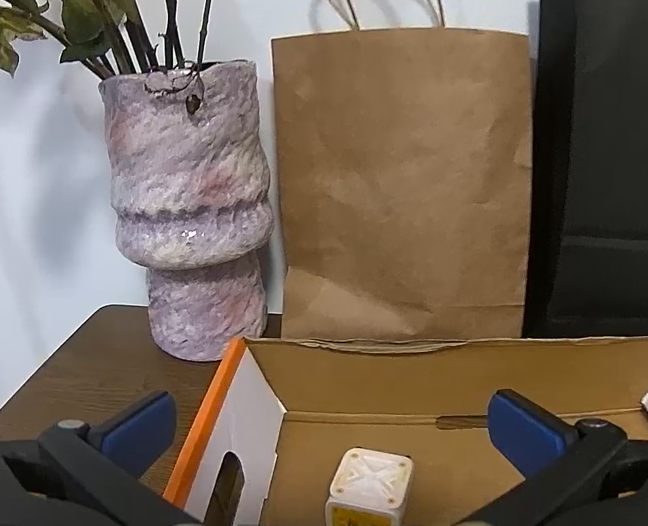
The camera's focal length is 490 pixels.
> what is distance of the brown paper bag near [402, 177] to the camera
Roughly 0.377 metres.
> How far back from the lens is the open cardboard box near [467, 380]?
0.322 metres or so.
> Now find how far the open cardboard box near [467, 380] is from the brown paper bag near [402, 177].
They're about 0.163 metres apart.
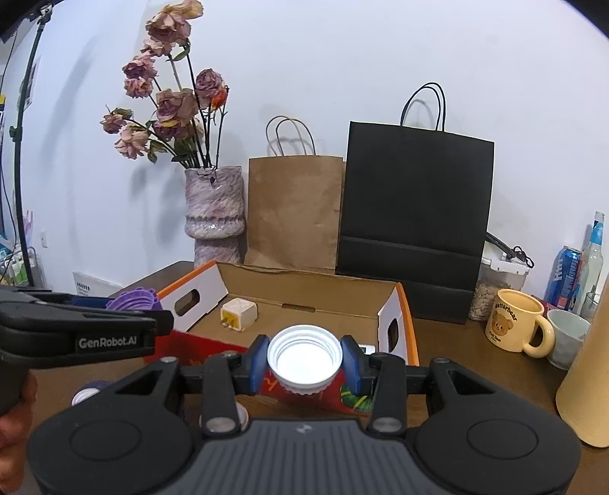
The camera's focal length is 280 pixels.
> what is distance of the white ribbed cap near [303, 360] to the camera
Roughly 0.134 metres.
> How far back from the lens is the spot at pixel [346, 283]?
0.473 metres or so.
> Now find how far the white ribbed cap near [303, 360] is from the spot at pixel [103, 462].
They're about 0.107 metres apart.
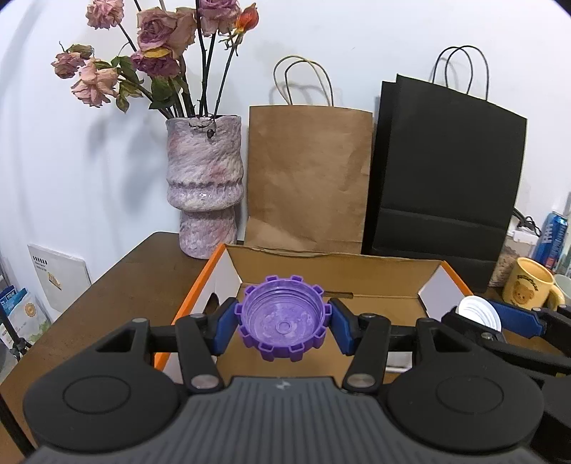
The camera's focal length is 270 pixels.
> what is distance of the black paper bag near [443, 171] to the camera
Roughly 0.345 metres.
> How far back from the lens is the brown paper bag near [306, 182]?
0.432 metres or so.
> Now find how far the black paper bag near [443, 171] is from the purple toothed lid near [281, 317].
They're about 0.346 metres apart.
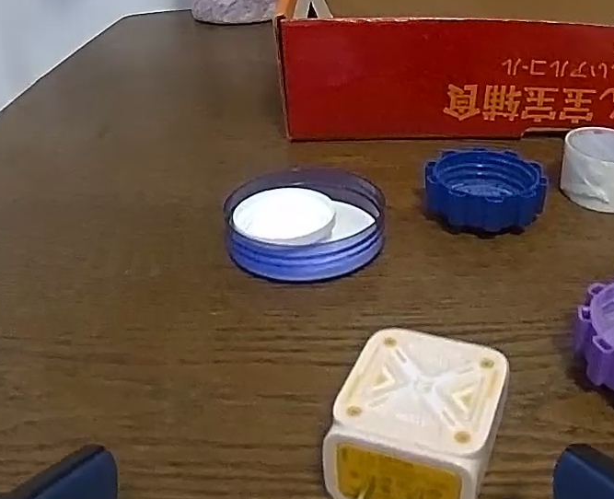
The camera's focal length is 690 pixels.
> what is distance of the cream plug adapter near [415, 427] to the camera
Roughly 0.163 metres.
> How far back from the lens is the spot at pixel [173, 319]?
0.260 metres or so.
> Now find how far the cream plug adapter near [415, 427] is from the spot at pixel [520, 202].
They're about 0.151 metres apart.
